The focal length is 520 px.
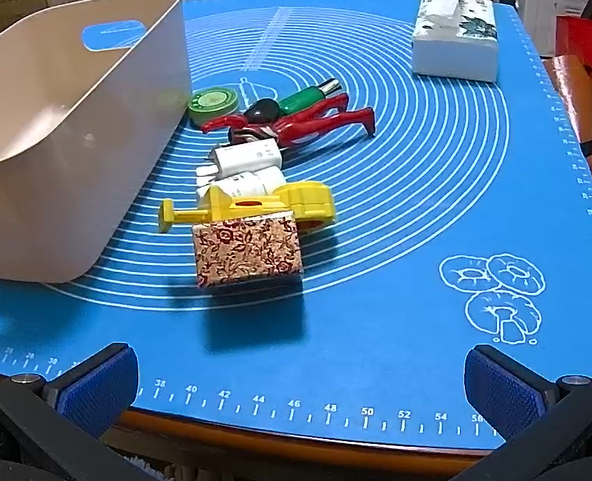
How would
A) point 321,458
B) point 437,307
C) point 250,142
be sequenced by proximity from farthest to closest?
point 250,142 → point 437,307 → point 321,458

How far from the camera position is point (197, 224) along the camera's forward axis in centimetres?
31.9

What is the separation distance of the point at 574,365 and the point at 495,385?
19.7cm

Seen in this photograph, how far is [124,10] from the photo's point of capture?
0.484 m

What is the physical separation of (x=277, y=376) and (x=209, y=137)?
26.4 centimetres

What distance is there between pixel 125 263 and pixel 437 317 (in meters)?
0.218

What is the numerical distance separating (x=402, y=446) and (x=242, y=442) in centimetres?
8.5

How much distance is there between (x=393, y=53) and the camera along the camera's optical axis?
0.577 m

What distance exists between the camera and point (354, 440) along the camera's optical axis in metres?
0.256

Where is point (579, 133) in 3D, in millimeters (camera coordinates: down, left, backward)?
(-161, -428, -695)

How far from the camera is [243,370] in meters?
0.293

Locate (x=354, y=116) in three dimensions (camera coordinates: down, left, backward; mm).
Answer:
(-106, -49, -435)

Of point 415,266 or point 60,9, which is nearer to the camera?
point 415,266

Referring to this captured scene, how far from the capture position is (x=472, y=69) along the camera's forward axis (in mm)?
502

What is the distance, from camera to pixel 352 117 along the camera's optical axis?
435 millimetres

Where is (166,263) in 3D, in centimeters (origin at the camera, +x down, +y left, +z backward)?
(1.6, 9.1, -36.1)

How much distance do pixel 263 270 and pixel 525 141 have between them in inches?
11.24

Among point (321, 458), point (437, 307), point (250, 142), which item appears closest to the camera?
point (321, 458)

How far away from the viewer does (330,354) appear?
0.296 metres

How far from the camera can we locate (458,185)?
39.4cm

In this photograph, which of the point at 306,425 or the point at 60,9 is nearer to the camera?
the point at 306,425

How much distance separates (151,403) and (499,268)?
9.26 inches

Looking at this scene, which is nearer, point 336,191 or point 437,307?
point 437,307
